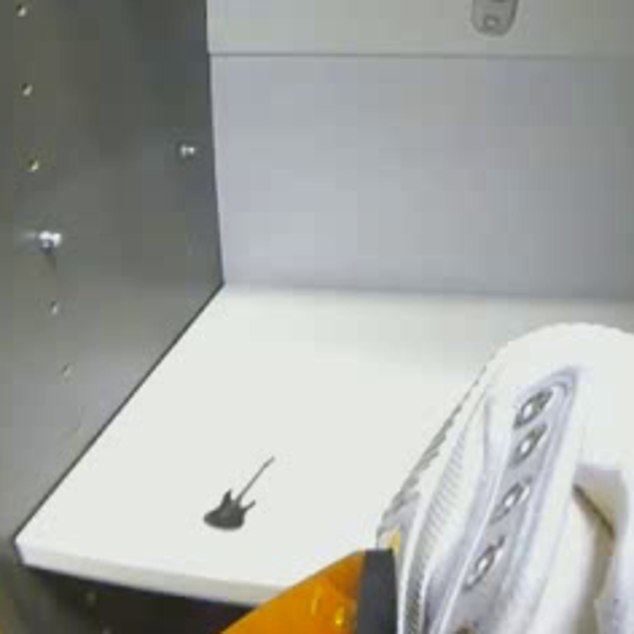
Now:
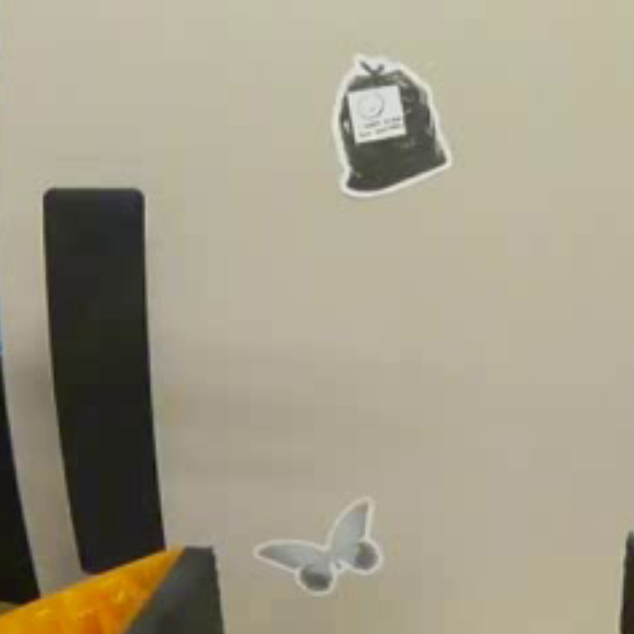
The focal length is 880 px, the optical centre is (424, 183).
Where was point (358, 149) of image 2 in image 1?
moved
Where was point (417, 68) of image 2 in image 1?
moved
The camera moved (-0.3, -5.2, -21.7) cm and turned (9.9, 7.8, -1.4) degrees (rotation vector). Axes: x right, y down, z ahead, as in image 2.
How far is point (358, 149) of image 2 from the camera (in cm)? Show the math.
Same point in image 1: it moved, so can't triangulate
Depth by eye ≈ 27.4 cm
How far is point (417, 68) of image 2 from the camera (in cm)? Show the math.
Same point in image 1: it moved, so can't triangulate
Depth by eye ≈ 27.9 cm
